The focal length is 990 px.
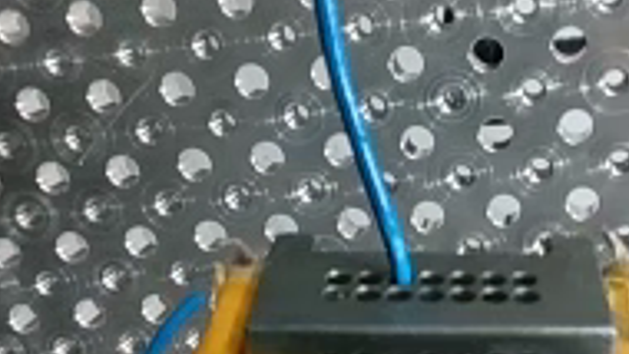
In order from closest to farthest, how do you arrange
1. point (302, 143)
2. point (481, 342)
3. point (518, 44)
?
point (481, 342) → point (518, 44) → point (302, 143)

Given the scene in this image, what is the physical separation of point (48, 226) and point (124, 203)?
0.026m

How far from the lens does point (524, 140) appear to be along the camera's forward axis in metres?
0.265

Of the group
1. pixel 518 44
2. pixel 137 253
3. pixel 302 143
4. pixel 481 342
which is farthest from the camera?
pixel 137 253

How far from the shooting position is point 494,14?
0.848ft

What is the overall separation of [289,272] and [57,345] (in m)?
0.209

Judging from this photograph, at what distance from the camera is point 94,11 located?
28.5cm

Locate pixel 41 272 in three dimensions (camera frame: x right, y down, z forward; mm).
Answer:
(-82, 29, 311)

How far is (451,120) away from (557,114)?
0.093 feet

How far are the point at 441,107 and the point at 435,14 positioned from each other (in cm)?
2.4

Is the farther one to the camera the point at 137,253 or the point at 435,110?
the point at 137,253

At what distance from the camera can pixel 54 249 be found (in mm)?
308

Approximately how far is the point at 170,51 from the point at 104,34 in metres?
0.019

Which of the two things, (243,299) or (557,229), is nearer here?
(243,299)

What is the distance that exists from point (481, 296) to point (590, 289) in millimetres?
13

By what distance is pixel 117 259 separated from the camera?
0.304m

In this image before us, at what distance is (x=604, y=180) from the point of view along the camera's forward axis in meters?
0.263

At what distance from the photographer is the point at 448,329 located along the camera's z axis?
0.370 ft

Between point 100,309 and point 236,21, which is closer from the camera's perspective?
point 236,21

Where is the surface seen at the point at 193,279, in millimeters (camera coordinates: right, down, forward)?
(-36, 31, 301)

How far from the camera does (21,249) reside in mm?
311

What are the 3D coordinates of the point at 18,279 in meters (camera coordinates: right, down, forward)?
(-0.089, 0.032, 0.314)

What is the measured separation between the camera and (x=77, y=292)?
1.017 ft
